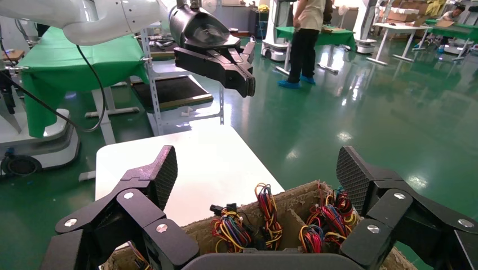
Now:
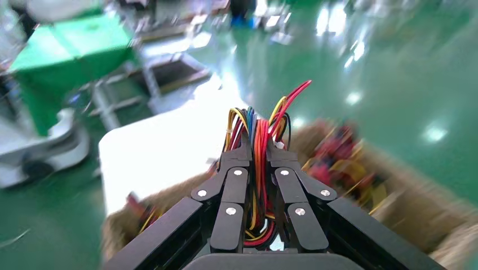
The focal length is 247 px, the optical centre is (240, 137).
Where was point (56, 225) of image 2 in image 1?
[29, 228]
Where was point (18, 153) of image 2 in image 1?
[4, 147]
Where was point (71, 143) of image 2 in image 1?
[61, 143]
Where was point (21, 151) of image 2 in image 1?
[7, 145]
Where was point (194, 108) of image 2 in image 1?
[194, 134]
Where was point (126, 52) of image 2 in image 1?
[136, 68]
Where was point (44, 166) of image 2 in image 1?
[27, 163]
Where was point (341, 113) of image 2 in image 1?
[332, 153]
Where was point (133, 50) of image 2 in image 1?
[143, 67]
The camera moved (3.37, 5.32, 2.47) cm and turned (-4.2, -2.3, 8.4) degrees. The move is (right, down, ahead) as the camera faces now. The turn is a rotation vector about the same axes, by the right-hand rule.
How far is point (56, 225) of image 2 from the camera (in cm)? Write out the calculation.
Match in image 1: (29, 228)
Lens distortion: small
Corrected for the turn = (29, 228) rotated by (4.2, 2.3, -8.4) degrees = (64, 233)
Parallax in x = 64 - 56 = 8 px, too small to triangulate
Depth ≈ 138.1 cm
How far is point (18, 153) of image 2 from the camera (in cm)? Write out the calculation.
Match in image 1: (4, 147)
Lens distortion: small
Corrected for the turn = (4, 147) rotated by (4.2, 2.3, -8.4) degrees = (26, 161)
Parallax in x = 26 - 18 = 8 px, too small to triangulate
Depth ≈ 150.2 cm
